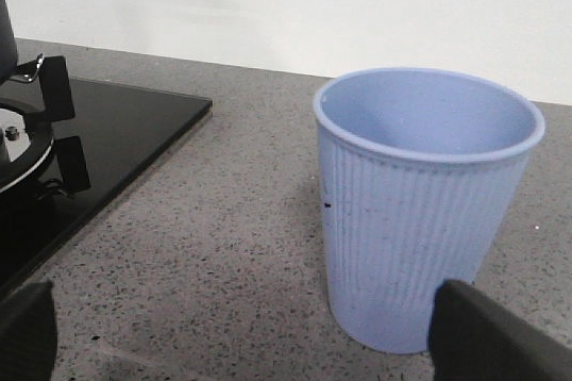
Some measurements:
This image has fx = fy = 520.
the pale blue ribbed cup width, estimated ... 7.1 cm
depth to the pale blue ribbed cup ... 19.4 cm
longest side of the pale blue ribbed cup ... 12.1 cm
